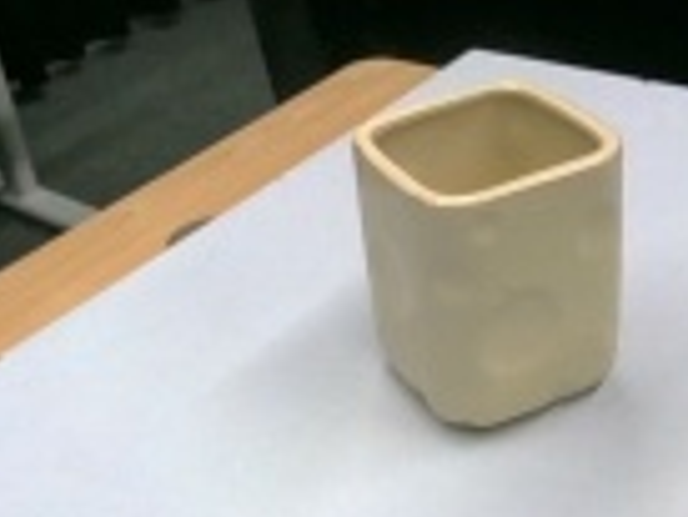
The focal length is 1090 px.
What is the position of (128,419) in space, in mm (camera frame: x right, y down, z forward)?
(-94, 69, 467)

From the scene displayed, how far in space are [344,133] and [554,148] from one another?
11.65 inches

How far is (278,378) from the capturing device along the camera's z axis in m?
0.477

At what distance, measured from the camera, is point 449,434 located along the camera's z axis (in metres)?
0.435

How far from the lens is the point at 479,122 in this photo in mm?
449

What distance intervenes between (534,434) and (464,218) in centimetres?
10.4

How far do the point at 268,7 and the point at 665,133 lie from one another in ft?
3.919

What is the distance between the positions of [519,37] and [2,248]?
41.88 inches

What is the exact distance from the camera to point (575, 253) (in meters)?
0.397

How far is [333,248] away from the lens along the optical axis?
0.567m

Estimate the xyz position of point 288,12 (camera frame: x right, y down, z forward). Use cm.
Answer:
(-8.8, -38.5, 170.8)

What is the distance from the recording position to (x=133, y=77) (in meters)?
2.588

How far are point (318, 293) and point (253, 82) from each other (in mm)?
1985

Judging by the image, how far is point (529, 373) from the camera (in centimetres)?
41.9

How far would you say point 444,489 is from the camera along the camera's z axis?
411 millimetres

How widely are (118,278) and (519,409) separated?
26.5cm

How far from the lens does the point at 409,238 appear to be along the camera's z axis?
15.51 inches

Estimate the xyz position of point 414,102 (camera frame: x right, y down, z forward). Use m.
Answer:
(0.044, -0.100, 0.707)
